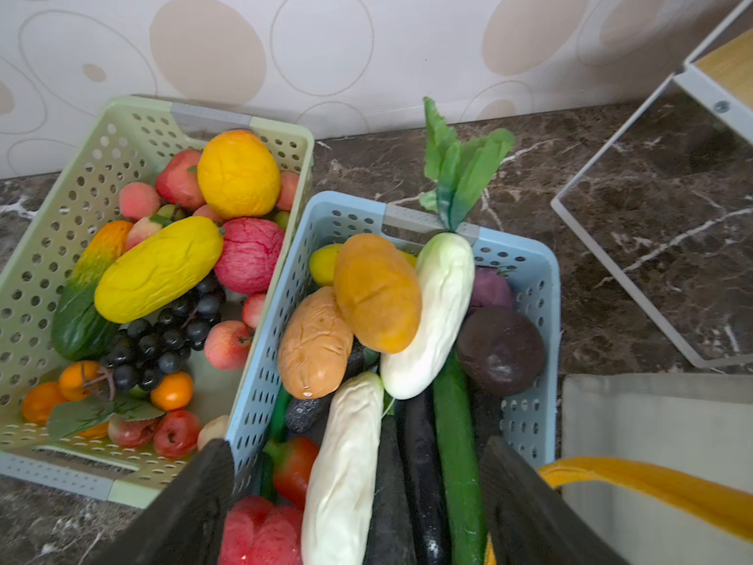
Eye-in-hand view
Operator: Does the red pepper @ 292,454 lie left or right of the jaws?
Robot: Left.
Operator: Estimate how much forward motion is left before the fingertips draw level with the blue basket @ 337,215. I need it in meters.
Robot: Roughly 0.221 meters.
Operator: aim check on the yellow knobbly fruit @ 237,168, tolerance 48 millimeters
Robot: No.
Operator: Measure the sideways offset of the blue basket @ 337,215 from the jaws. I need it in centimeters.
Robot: 1.2 centimeters left.
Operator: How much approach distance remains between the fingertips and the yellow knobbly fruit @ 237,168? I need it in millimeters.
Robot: Roughly 225 millimeters.
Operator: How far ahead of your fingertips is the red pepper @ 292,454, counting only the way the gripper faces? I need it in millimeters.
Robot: Roughly 106 millimeters.
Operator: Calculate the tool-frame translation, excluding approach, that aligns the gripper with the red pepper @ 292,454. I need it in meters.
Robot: 0.046 meters left, then 0.141 meters down.
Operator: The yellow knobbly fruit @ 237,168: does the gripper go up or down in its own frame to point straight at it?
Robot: Up.
